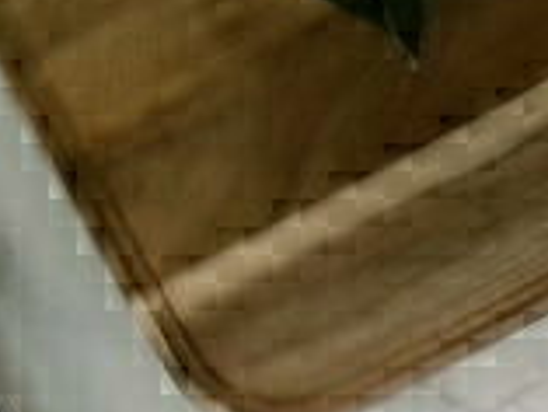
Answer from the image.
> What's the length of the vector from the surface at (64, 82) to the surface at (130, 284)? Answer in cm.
9.5 cm
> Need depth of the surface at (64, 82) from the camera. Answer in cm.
50.6 cm
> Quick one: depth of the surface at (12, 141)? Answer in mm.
519 mm
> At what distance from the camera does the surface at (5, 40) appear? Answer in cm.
51.7 cm
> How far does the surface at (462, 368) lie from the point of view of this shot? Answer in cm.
46.9 cm
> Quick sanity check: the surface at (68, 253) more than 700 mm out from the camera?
no
